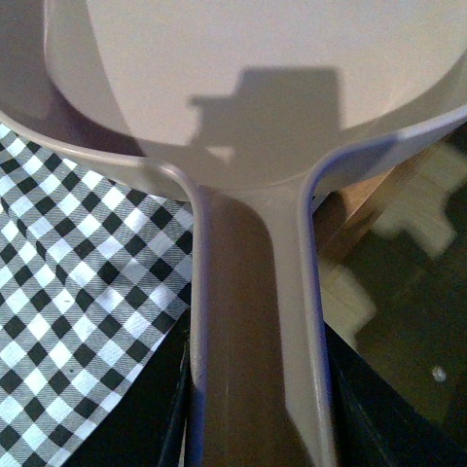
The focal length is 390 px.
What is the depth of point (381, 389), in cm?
7.3
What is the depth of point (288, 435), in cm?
8.2
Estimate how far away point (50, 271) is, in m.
0.221
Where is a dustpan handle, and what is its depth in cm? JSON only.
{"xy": [257, 326], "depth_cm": 9.3}
